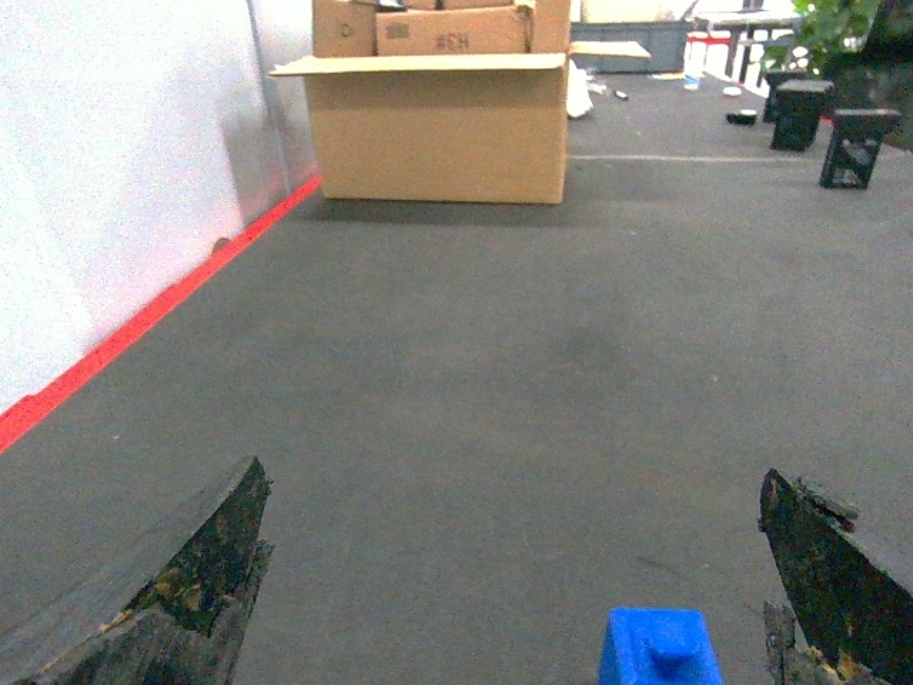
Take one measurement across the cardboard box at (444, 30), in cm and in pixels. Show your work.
Real span: about 26.1 cm
Opposite edges: (377, 32), (531, 29)
Apparent span = sqrt((531 - 377)^2 + (32 - 29)^2) = 154 px
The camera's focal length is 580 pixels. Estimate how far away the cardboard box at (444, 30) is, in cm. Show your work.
Depth = focal length * real span / apparent span = 580 * 26.1 / 154 = 98.3 cm
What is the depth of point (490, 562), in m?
0.396
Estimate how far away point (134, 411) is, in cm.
56.2
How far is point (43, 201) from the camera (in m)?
0.616
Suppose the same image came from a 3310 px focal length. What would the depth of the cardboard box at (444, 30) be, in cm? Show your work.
Depth = focal length * real span / apparent span = 3310 * 26.1 / 154 = 561.0 cm
